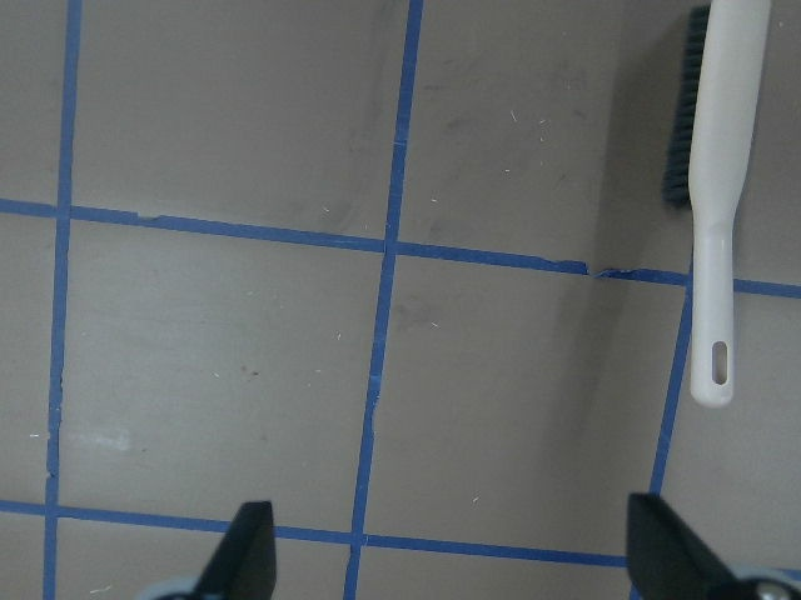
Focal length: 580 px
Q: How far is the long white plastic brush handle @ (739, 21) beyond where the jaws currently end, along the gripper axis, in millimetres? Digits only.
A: 234
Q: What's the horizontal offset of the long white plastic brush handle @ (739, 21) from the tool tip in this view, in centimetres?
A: right 20.0
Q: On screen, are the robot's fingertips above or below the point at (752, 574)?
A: above
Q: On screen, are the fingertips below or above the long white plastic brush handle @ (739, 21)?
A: below
